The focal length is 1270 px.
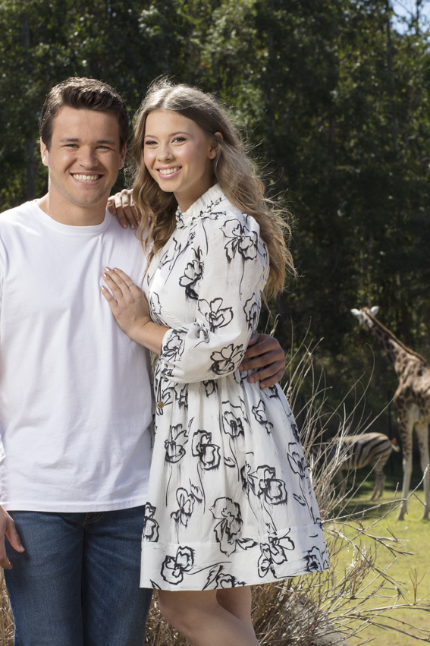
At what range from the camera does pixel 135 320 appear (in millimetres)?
3077

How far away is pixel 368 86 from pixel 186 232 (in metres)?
24.8

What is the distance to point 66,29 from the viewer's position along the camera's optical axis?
23.8 metres

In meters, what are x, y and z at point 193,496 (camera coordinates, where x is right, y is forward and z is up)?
(-0.05, 3.02, -0.41)

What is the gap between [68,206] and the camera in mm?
3204

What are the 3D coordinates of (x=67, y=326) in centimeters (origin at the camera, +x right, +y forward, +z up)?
(-35, 310, -1)

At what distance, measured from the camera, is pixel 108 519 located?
3121 mm

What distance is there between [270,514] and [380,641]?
453 centimetres

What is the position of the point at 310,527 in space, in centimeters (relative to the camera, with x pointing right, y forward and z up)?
(24, 313, -51)

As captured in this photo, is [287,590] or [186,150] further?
[287,590]

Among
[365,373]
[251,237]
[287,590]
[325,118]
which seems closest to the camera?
[251,237]

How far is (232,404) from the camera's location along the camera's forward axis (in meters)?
3.09

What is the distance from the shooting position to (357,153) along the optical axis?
85.8ft

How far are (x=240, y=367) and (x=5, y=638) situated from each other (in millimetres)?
1862

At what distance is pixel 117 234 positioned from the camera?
3257 mm

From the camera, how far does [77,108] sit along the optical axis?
10.4 feet

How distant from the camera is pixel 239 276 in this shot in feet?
10.0

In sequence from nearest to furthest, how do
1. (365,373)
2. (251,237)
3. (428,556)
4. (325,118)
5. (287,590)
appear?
(251,237), (287,590), (428,556), (365,373), (325,118)

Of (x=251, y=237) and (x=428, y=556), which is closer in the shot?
(x=251, y=237)

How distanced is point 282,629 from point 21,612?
185cm

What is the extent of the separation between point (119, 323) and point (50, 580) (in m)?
0.64

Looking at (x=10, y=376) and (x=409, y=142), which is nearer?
(x=10, y=376)

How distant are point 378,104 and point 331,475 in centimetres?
2264
